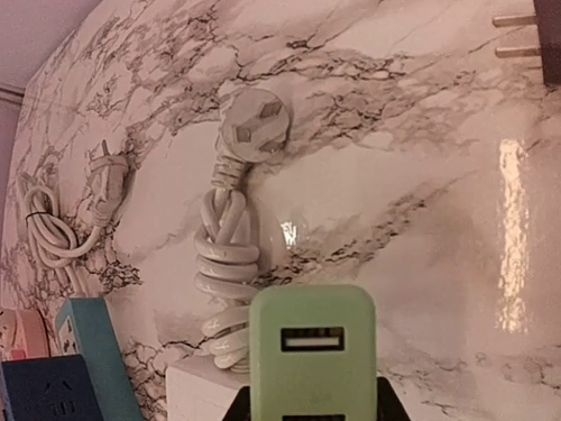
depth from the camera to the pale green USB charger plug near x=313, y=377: 7.1 cm.
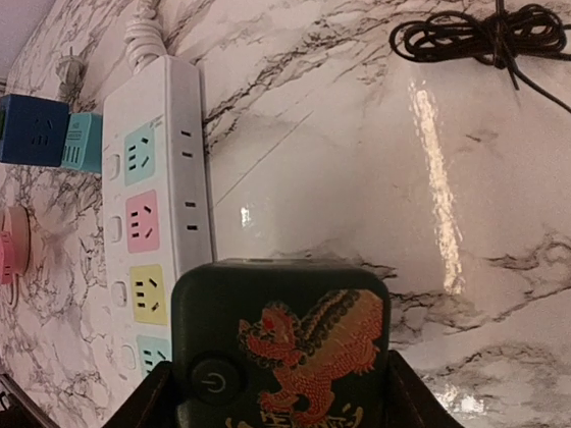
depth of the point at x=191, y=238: 18.6 cm.
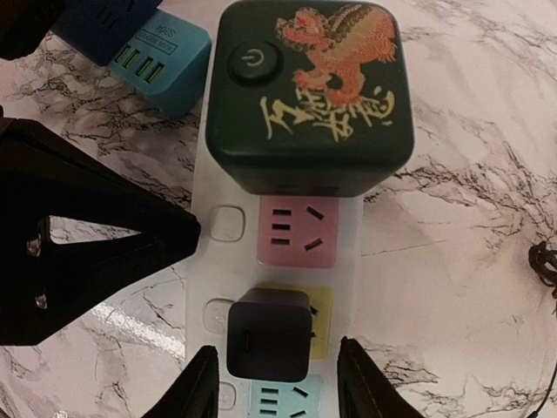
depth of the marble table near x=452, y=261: 14.9 cm.
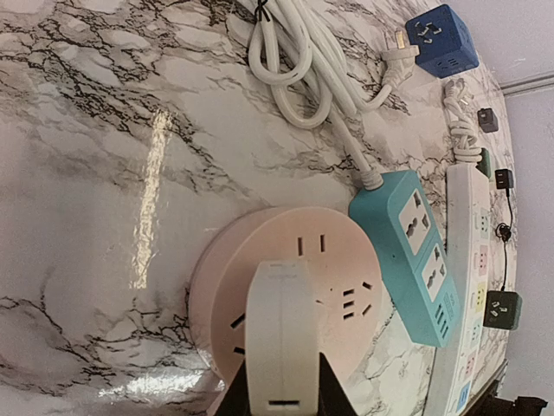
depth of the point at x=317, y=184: 17.3 cm.
